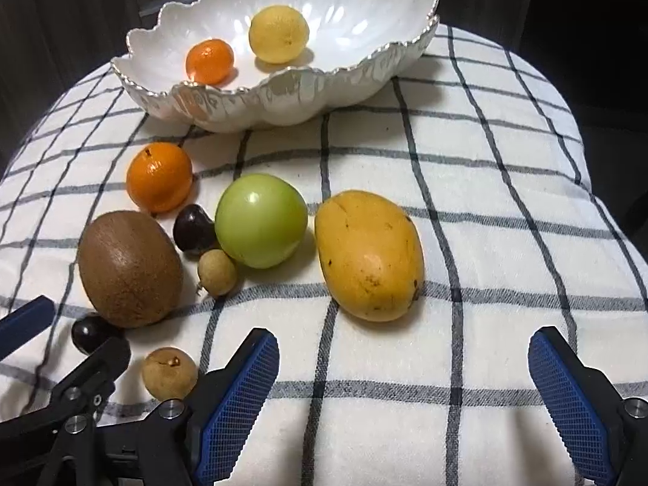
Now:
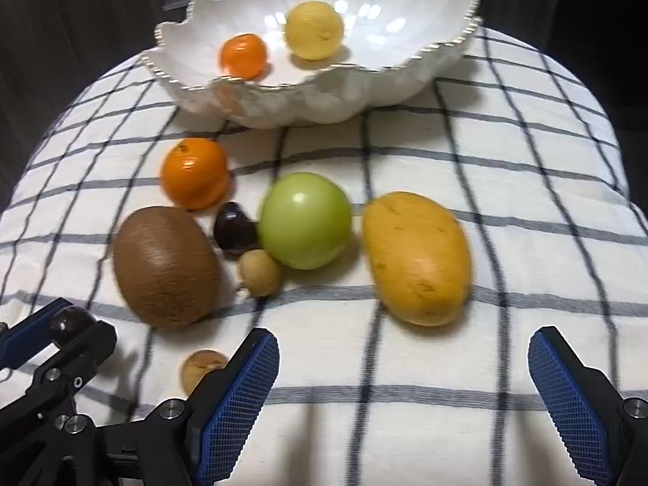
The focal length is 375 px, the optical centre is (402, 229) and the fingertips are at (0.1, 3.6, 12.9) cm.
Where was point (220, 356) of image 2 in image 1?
[180, 353]
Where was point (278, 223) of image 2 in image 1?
[232, 224]
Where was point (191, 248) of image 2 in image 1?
[153, 249]
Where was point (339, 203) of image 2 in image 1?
[293, 203]
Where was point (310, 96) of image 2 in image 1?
[266, 98]
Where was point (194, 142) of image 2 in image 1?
[158, 147]
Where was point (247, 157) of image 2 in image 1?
[210, 160]
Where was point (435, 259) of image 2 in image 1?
[383, 254]
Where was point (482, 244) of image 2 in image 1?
[436, 240]
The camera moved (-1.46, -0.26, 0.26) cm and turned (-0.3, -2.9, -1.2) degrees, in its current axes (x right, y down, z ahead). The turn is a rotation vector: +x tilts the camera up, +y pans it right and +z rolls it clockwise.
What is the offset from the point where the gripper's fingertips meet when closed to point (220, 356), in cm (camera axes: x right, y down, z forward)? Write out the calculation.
Match in image 1: (180, 353)
Lens distortion: too large to triangulate
Estimated depth ≈ 14.3 cm
Right of the camera ≈ -8.0 cm
Down from the camera ≈ 5.5 cm
From the fingertips = (right, down, depth) − fingertips = (-8.0, 5.5, 14.3) − (0.1, 3.6, 12.9) = (-8.1, 1.9, 1.4) cm
Would the fingertips close on that exact spot? no
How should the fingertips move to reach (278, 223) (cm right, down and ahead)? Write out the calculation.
Match in image 1: (232, 224)
Lens distortion: too large to triangulate
Estimated depth ≈ 16.7 cm
Right of the camera ≈ -5.8 cm
Down from the camera ≈ -0.3 cm
From the fingertips = (right, down, depth) − fingertips = (-5.8, -0.3, 16.7) − (0.1, 3.6, 12.9) = (-5.9, -3.9, 3.8) cm
Would the fingertips close on that exact spot? no
